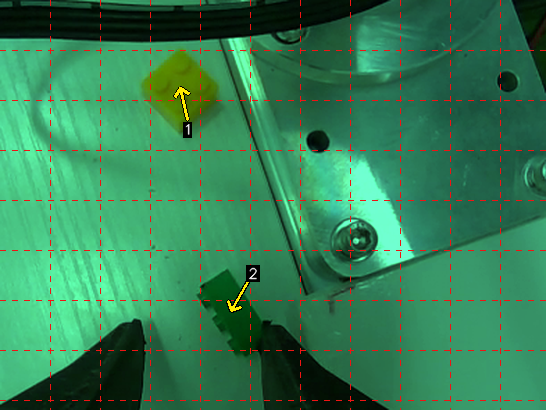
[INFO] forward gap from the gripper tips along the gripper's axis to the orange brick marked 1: 2 in
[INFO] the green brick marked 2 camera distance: 6 in
